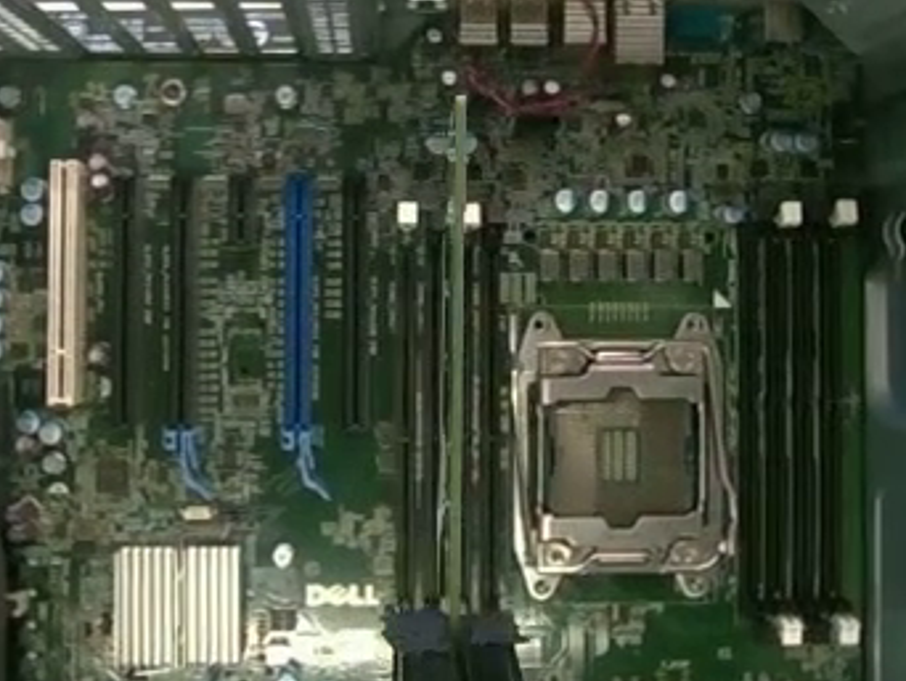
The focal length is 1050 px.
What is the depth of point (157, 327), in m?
0.375
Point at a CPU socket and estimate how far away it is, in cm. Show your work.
Pixel: (623, 480)
Endpoints: (620, 341), (624, 574)
Size in the image = √((624 − 620)² + (574 − 341)²) = 233 px
Physical size ≈ 8.4 cm
Distance = focal length × physical size ÷ size in the image = 1050 × 8.4 ÷ 233 = 37.9 cm
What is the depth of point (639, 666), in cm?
37.7
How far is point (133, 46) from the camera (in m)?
0.360
